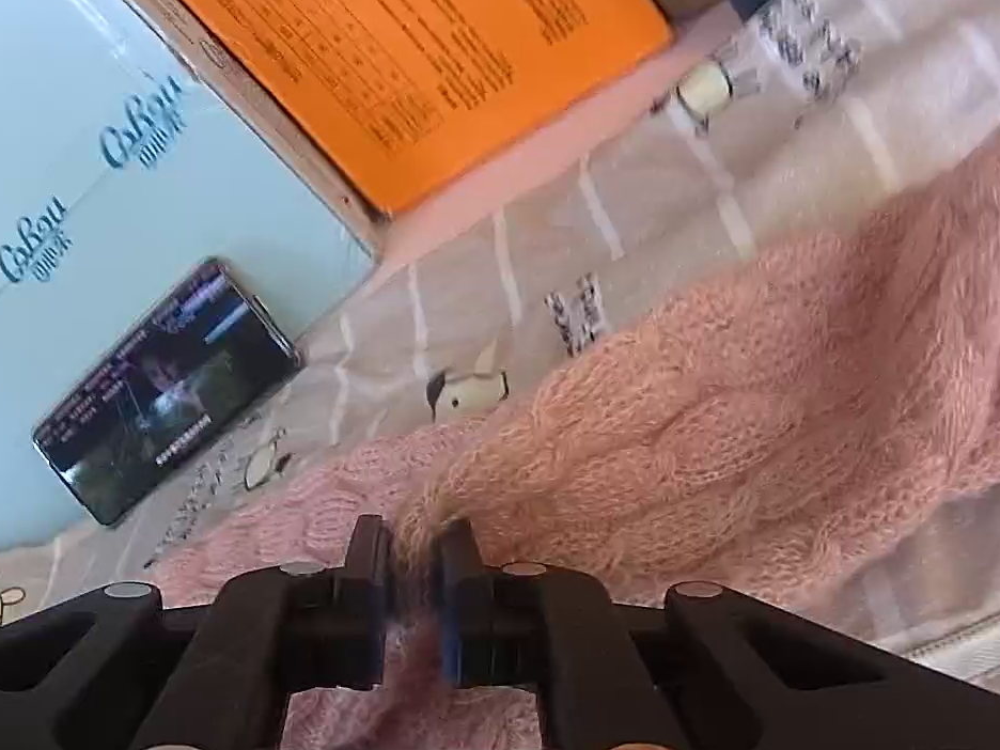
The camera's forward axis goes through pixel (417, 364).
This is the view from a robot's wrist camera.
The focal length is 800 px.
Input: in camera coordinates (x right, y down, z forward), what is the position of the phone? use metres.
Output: (-0.100, 0.005, 0.400)
